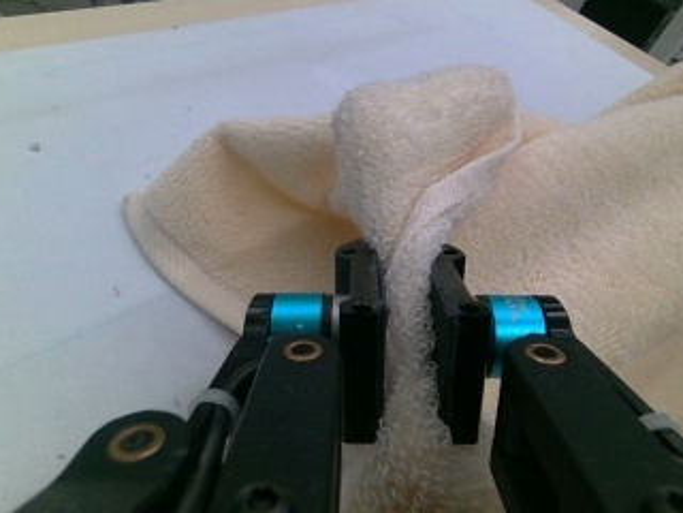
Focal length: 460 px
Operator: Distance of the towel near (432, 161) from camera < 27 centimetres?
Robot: yes
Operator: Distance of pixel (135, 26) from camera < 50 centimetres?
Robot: yes
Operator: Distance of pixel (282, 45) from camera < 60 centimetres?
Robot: yes
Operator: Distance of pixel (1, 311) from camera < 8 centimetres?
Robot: no
